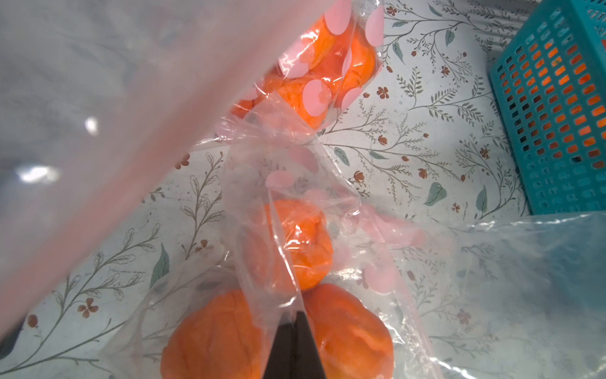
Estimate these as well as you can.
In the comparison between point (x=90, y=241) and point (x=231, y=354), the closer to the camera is point (x=231, y=354).
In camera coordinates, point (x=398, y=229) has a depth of 237 mm.
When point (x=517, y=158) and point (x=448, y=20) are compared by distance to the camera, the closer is point (x=517, y=158).
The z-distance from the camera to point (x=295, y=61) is 156 mm.
